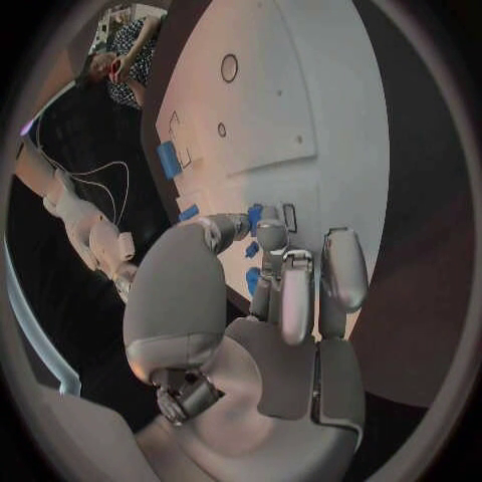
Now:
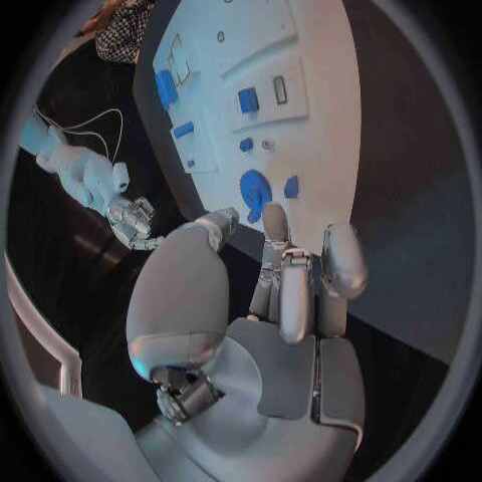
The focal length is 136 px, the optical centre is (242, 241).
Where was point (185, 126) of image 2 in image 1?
[190, 209]
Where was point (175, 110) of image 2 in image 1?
[180, 182]
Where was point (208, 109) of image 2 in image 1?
[212, 202]
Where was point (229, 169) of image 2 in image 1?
[235, 258]
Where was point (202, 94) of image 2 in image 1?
[205, 184]
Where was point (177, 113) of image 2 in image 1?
[182, 188]
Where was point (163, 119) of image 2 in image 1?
[169, 183]
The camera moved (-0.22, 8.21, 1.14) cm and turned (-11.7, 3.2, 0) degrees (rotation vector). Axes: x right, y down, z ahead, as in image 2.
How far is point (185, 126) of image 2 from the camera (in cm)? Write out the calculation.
Same point in image 1: (190, 209)
Lens distortion: too large to triangulate
Estimated depth ≈ 20.3 cm
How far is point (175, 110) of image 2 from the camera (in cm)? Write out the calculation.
Same point in image 1: (180, 182)
Lens distortion: too large to triangulate
Estimated depth ≈ 23.4 cm
